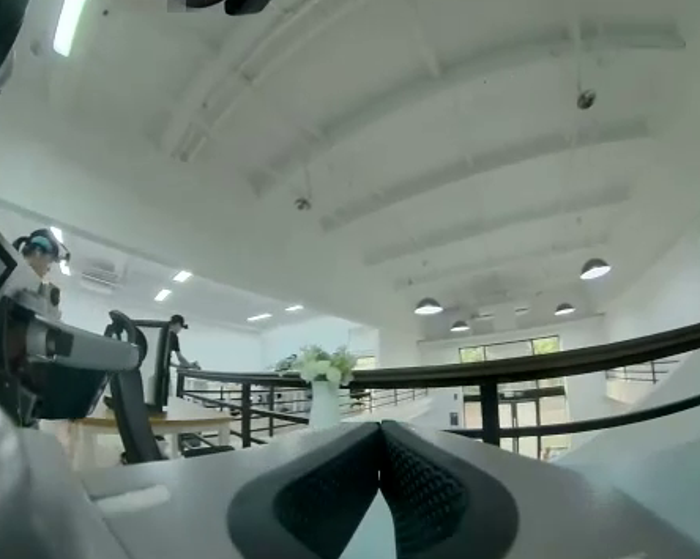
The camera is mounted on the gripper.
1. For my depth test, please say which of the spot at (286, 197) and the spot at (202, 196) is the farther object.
The spot at (286, 197)
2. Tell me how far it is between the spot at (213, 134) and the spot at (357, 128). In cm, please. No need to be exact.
168 centimetres
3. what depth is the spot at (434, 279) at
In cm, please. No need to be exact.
567 centimetres
